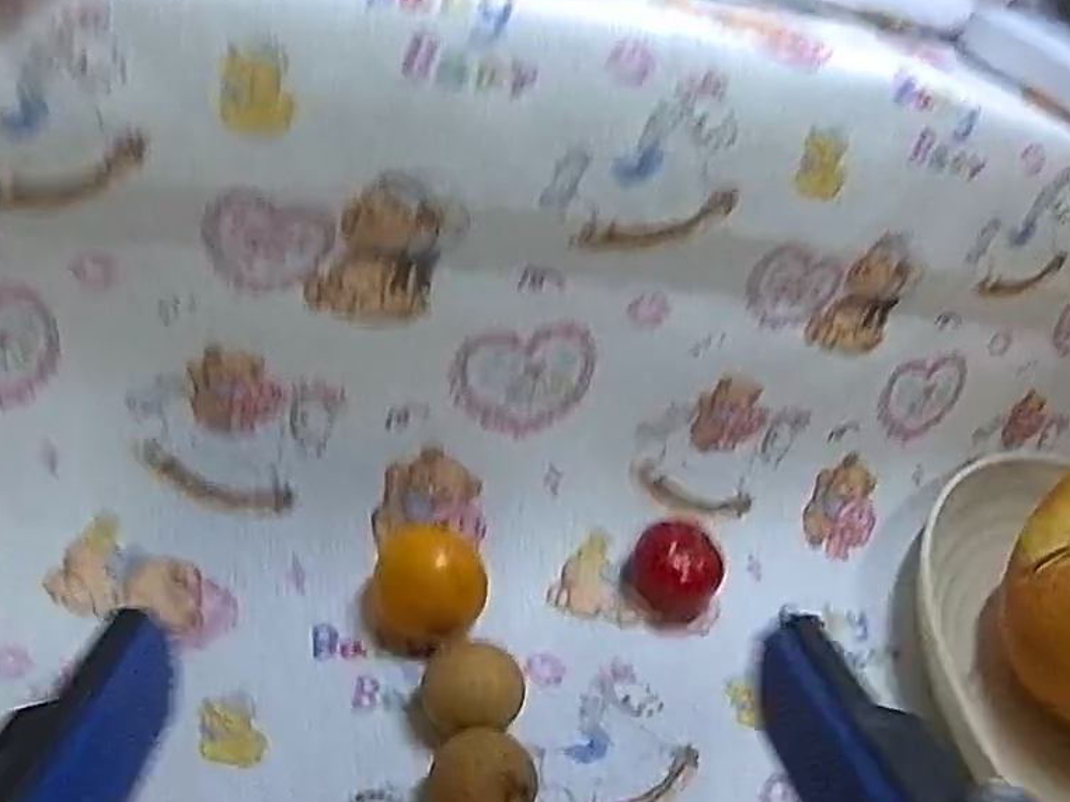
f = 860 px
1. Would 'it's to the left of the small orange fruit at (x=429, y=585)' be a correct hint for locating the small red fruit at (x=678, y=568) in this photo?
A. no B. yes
A. no
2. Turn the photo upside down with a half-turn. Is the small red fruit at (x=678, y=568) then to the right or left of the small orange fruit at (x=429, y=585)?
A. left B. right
A. left
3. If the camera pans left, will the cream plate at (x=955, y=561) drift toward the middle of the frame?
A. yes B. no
B. no
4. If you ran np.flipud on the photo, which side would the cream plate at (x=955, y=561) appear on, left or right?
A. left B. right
B. right
